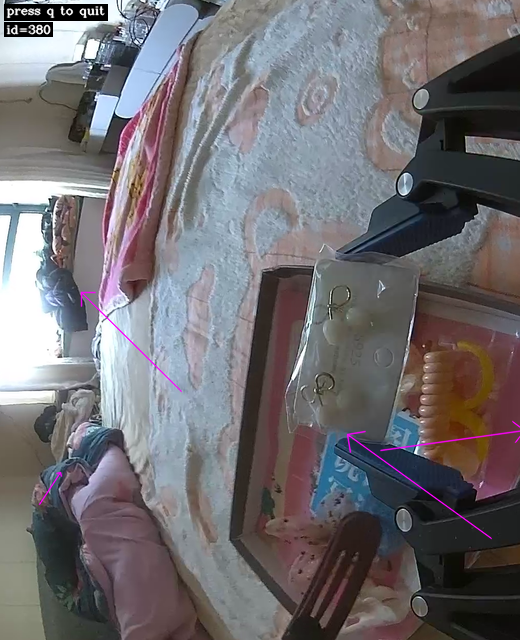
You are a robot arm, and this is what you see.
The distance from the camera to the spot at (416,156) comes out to 0.07m.
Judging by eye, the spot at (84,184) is 2.14m from the camera.
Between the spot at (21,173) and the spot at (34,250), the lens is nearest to the spot at (21,173).
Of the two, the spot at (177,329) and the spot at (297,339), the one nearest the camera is the spot at (297,339).
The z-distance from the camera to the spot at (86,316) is 2.38m.
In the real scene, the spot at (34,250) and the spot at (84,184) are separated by 0.99m, point to point.
